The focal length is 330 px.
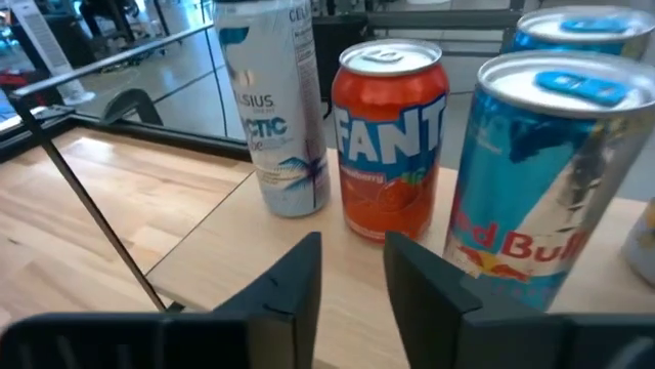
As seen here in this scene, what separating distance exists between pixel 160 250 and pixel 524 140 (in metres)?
0.313

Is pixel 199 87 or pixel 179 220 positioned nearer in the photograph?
pixel 179 220

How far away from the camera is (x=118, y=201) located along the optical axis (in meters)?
0.384

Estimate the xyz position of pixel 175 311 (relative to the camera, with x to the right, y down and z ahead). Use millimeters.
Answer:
(-114, 96, 252)

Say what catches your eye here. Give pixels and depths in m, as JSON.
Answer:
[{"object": "blue Red Bull can", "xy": [541, 175], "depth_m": 0.108}, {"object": "orange Fanta can", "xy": [389, 133], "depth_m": 0.175}, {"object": "white slim can", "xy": [278, 113], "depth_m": 0.208}]

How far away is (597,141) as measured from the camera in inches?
3.86

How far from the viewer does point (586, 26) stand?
0.151m

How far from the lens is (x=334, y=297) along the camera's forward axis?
206mm

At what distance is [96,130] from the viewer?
1.785ft

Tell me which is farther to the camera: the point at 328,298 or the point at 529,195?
the point at 328,298

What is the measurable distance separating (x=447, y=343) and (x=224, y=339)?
5.1 centimetres

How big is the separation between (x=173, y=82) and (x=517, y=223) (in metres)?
3.682

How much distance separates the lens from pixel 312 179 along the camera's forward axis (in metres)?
0.249

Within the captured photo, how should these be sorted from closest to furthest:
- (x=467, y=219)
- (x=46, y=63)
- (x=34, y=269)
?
(x=467, y=219) < (x=34, y=269) < (x=46, y=63)

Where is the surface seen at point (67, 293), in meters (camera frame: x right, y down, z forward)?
(-0.223, 0.093, 0.284)

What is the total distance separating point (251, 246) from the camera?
246 millimetres

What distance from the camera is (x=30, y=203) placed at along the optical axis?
39.9cm

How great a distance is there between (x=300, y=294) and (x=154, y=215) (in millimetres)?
338
